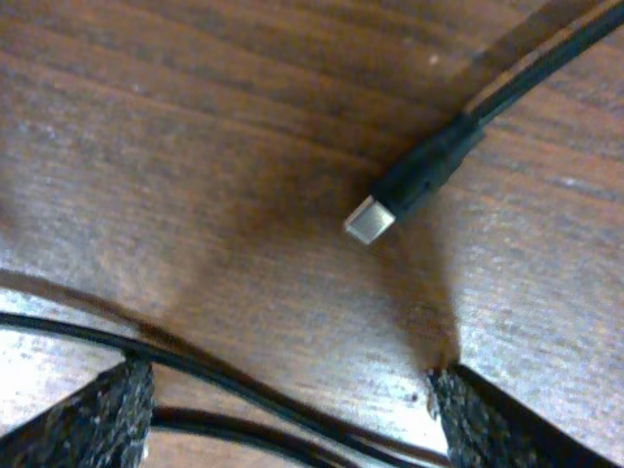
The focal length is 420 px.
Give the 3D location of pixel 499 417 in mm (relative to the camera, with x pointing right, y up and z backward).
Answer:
(34, -34, -77)

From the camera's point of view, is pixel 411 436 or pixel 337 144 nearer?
pixel 337 144

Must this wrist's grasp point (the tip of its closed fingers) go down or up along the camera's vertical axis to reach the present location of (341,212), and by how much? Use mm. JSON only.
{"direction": "up", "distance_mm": 38}

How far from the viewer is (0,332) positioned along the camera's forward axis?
9.8cm

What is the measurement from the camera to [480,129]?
80 millimetres

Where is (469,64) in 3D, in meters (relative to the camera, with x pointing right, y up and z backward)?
(0.029, 0.031, -0.077)

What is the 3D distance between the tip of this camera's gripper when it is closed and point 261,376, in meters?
0.012

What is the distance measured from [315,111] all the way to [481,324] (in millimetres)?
60

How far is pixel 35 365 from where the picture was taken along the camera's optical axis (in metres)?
0.101

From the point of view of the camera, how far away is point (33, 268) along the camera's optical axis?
0.092 meters

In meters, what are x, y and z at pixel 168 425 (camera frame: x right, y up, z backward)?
(-0.036, -0.048, -0.105)

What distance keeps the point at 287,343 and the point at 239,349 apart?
0.038 feet

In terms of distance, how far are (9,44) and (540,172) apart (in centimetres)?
10.4

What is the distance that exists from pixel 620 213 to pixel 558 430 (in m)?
0.048

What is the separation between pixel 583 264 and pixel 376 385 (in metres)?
0.053

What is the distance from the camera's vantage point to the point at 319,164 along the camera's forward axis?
0.084 metres

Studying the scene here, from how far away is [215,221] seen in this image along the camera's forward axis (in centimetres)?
8.8

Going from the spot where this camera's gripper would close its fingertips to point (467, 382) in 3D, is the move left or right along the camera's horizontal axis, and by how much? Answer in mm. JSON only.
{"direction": "right", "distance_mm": 36}

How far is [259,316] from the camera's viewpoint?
0.314 feet

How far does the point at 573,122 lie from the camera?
0.265 feet

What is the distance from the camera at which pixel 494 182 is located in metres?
0.085

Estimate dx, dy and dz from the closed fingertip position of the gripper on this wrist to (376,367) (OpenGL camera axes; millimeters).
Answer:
(18, 2, -5)

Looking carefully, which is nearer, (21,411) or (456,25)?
(456,25)

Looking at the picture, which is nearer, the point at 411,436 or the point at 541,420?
the point at 541,420
